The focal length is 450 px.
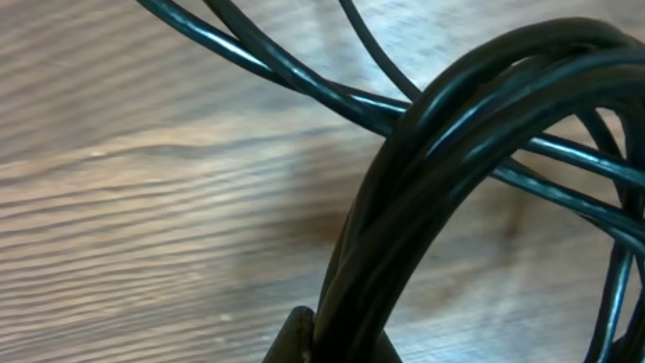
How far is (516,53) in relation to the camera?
77 millimetres

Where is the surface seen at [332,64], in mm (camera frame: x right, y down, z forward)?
(4, -48, 186)

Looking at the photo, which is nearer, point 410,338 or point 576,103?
point 576,103

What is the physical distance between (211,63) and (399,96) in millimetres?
79

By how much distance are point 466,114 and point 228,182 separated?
13.3 cm

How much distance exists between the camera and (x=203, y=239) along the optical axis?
7.64 inches

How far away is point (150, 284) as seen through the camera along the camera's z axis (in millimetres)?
197

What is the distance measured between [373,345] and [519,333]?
0.142 metres

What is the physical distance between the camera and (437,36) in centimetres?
18.3

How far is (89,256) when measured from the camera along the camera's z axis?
0.197m

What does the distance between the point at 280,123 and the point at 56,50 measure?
0.324ft

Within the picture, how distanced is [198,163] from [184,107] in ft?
0.078

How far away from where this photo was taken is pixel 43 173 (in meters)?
0.195

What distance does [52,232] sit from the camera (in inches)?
7.76

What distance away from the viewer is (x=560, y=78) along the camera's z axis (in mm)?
75

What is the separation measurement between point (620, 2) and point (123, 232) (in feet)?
0.751

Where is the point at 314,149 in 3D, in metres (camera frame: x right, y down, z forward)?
(-0.003, -0.013, 0.189)

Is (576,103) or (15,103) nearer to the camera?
(576,103)

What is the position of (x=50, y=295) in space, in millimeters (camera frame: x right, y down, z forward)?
(-117, 49, 199)

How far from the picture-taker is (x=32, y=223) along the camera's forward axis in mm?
197

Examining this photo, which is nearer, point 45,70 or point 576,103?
point 576,103
